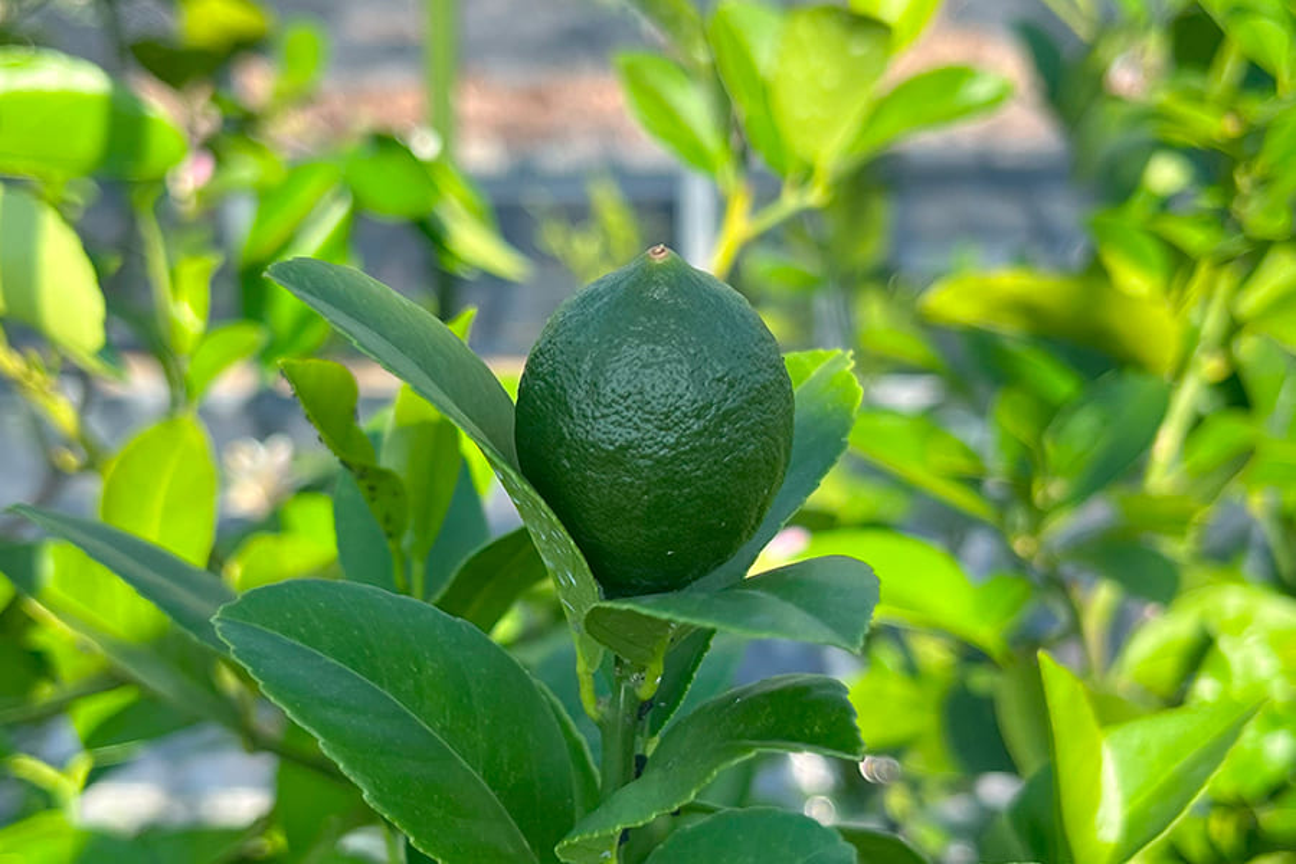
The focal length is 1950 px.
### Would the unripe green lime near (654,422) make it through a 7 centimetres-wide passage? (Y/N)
Y.

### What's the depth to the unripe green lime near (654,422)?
~30.2 centimetres.

